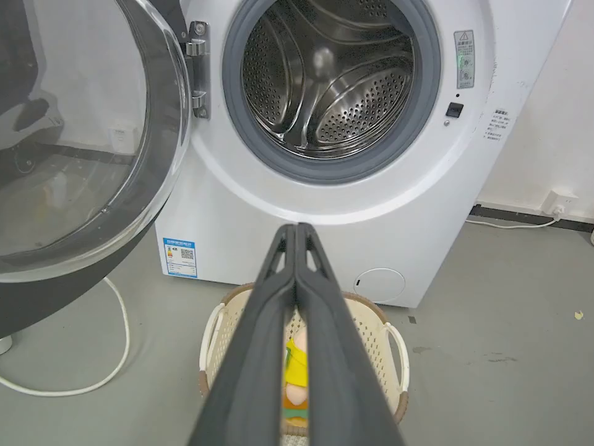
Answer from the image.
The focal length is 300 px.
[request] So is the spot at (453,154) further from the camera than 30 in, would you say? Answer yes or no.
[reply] No.
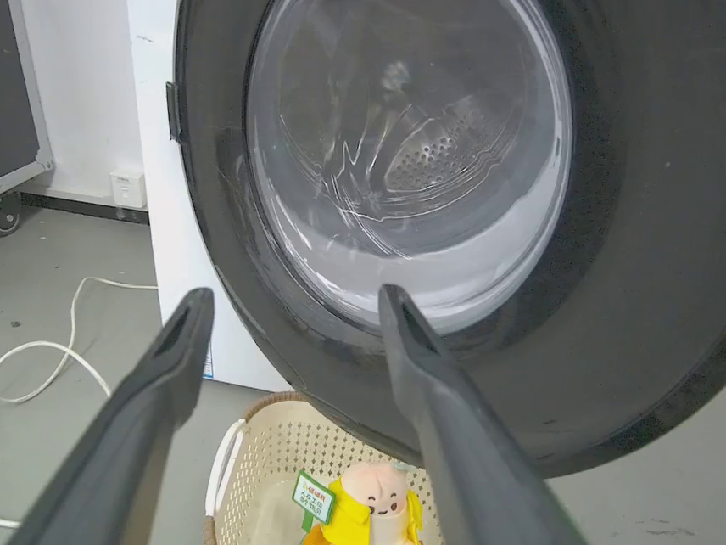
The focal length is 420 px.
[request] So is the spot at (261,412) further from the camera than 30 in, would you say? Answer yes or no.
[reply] No.
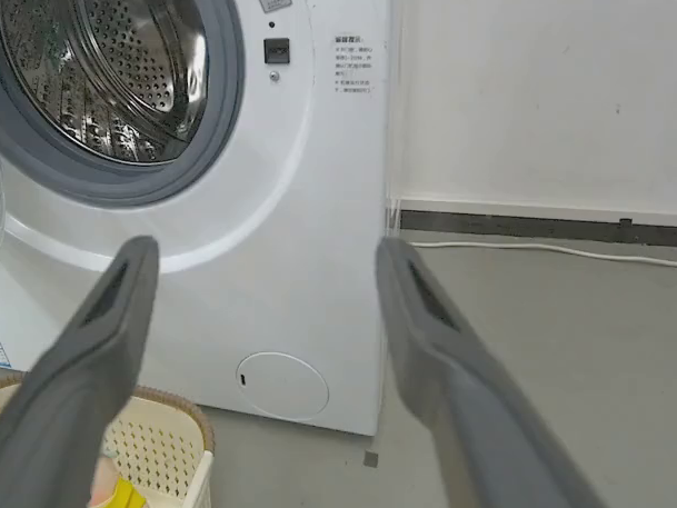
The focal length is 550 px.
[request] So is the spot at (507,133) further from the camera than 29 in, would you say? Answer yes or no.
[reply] Yes.
